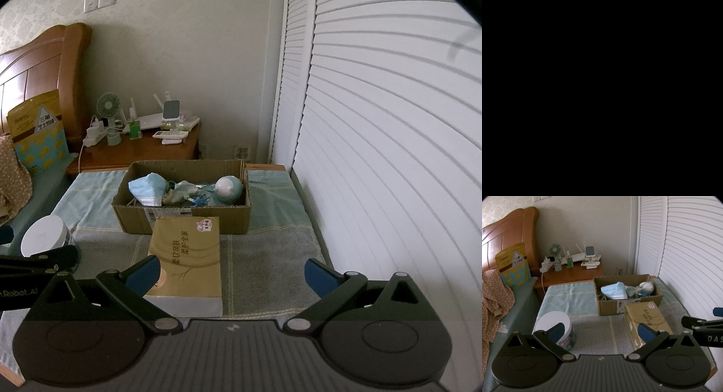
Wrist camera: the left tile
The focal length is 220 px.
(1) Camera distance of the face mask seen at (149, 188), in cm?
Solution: 31.8 cm
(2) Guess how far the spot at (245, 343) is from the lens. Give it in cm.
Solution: 4.9 cm
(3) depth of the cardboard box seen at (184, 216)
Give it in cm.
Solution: 33.6 cm
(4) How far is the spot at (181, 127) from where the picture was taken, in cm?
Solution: 82.1 cm
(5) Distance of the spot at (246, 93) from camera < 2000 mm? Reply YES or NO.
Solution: YES
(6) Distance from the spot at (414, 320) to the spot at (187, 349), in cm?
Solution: 6.7 cm
